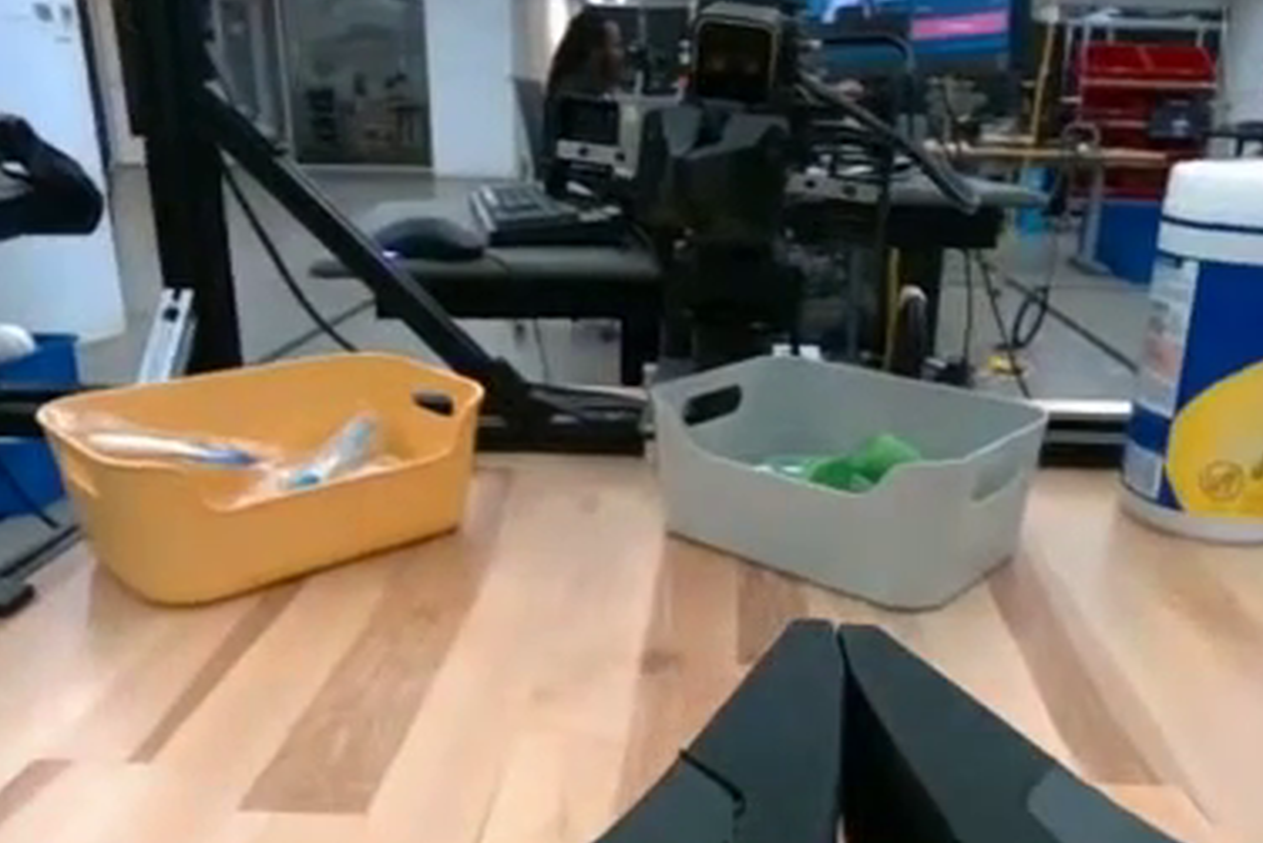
Given a maximum jaw aperture of 0.1 meters, is the grey bin seen at (901, 542) narrow enough to be grasped between the jaws?

no

The yellow bin seen at (189, 545) stays where it is. Does the grey bin seen at (901, 542) need to be moved left or right to reach it?

left

